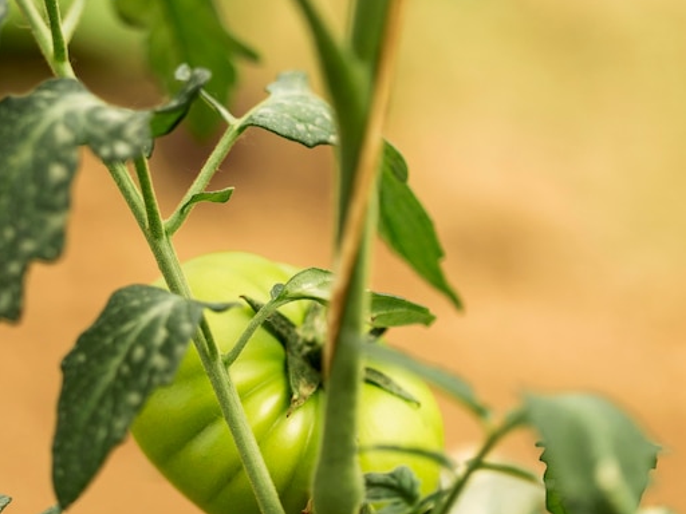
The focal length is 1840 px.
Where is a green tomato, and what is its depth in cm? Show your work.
Position in the image: (267, 404)
Endpoints: (176, 378), (438, 471)
Span in pixels = √((438 − 176)² + (471 − 378)²) = 278 px
Actual span ≈ 7.4 cm
Depth = focal length × actual span ÷ span in pixels = 1840 × 7.4 ÷ 278 = 49.0 cm
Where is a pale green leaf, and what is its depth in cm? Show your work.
Position in the image: (117, 378)
Endpoints: (55, 490), (165, 292)
Span in pixels = √((165 − 55)² + (490 − 292)²) = 227 px
Actual span ≈ 4.9 cm
Depth = focal length × actual span ÷ span in pixels = 1840 × 4.9 ÷ 227 = 39.7 cm
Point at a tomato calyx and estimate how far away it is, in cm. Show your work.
Position in the image: (312, 355)
Endpoints: (241, 297), (420, 404)
Span in pixels = √((420 − 241)² + (404 − 297)²) = 209 px
Actual span ≈ 5.8 cm
Depth = focal length × actual span ÷ span in pixels = 1840 × 5.8 ÷ 209 = 51.1 cm
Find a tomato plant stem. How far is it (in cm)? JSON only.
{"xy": [52, 18], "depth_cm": 43.4}
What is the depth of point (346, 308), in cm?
36.7
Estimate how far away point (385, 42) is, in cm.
35.4
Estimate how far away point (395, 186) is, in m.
0.481
